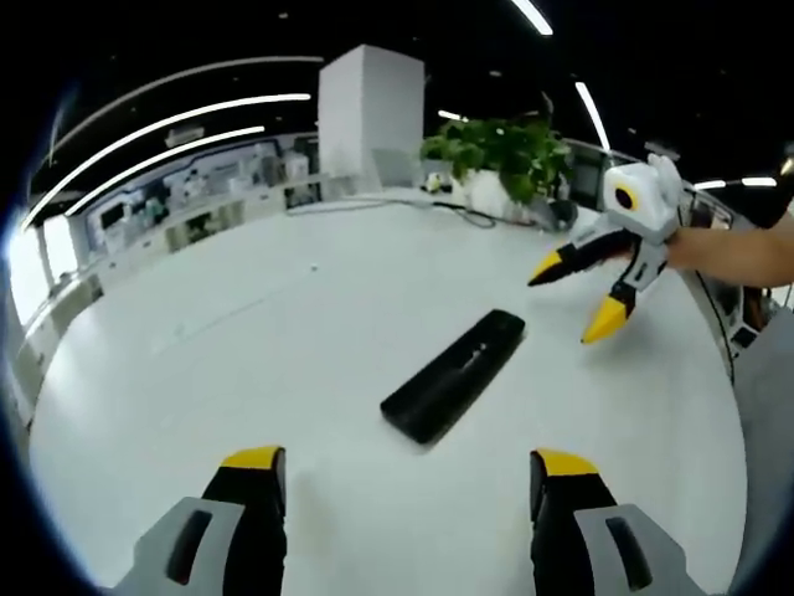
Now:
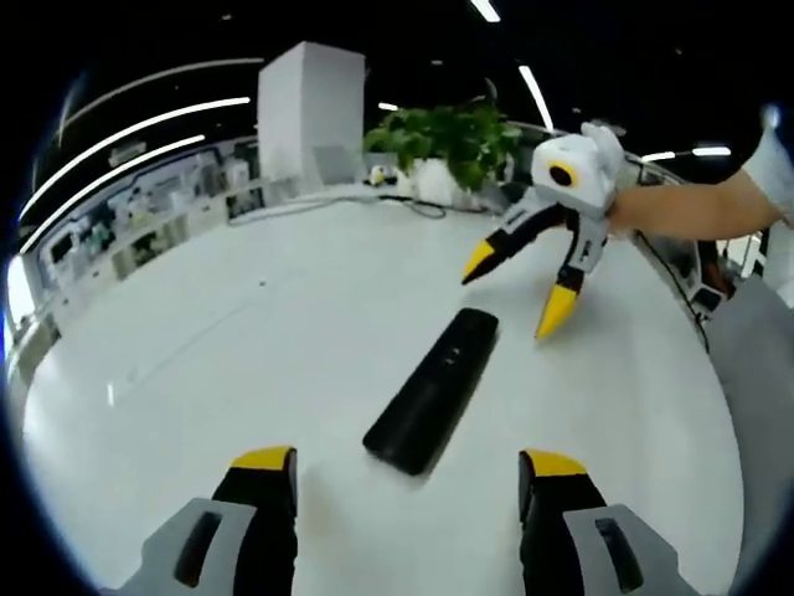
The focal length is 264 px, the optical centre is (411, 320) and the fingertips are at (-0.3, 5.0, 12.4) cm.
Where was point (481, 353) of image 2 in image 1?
[505, 350]
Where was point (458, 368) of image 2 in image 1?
[480, 359]
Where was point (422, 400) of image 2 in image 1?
[442, 380]
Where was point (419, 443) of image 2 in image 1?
[432, 416]
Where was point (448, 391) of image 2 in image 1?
[467, 377]
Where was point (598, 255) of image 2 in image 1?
[653, 277]
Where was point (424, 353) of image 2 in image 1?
[451, 343]
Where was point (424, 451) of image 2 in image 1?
[435, 424]
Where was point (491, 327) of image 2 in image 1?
[518, 328]
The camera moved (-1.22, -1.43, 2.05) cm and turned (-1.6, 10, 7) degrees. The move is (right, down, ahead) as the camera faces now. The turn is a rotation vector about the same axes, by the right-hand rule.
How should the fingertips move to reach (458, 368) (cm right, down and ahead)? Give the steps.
Match in image 1: (480, 359)
Lens distortion: small
Without the rotation = (480, 359) rotated by (1.6, -10, -7) degrees = (436, 345)
Parallax in y = 345 - 368 = -23 px
Pixels from centre = 345 - 320 = 25 px
Depth = (focal length * move down - pixels from centre * move ahead) / parallax = (264 * (-1.43) - 25 * 2.05) / (-23) = (-377.52 - 51.25) / (-23) = -428.77 / (-23) = 18.6 cm
Right of the camera = (x - centre x) * depth / focal length = (458 - 411) * 18.6 / 264 = 3.3 cm
Down from the camera = (y - centre y) * depth / focal length = (368 - 320) * 18.6 / 264 = 3.4 cm
Offset = (right, down, depth) - fingertips = (3.3, 3.4, 18.6) - (-0.3, 5.0, 12.4) = (3.6, -1.6, 6.2) cm
Between the fingers? no
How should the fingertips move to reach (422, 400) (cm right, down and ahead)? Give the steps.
Match in image 1: (442, 380)
Lens distortion: small
Without the rotation = (442, 380) rotated by (1.6, -10, -7) degrees = (402, 371)
Parallax in y = 371 - 400 = -29 px
Pixels from centre = 371 - 320 = 51 px
Depth = (focal length * move down - pixels from centre * move ahead) / parallax = (264 * (-1.43) - 51 * 2.05) / (-29) = (-377.52 - 104.55) / (-29) = -482.07 / (-29) = 16.6 cm
Right of the camera = (x - centre x) * depth / focal length = (422 - 411) * 16.6 / 264 = 0.7 cm
Down from the camera = (y - centre y) * depth / focal length = (400 - 320) * 16.6 / 264 = 5.0 cm
Offset = (right, down, depth) - fingertips = (0.7, 5.0, 16.6) - (-0.3, 5.0, 12.4) = (1.0, 0.0, 4.2) cm
Between the fingers? no
